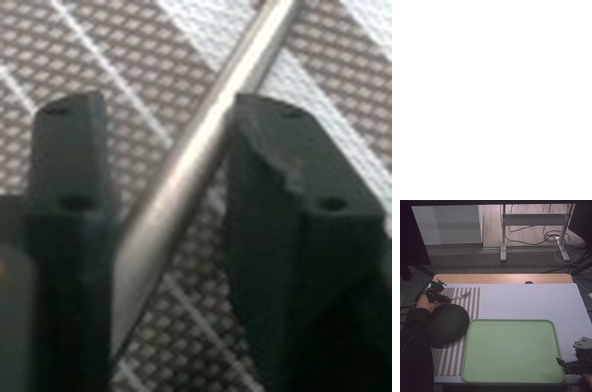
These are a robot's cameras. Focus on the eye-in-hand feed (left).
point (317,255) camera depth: 76 millimetres
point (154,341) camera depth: 104 millimetres
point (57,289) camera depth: 73 millimetres
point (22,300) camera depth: 66 millimetres
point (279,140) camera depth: 88 millimetres
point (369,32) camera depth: 118 millimetres
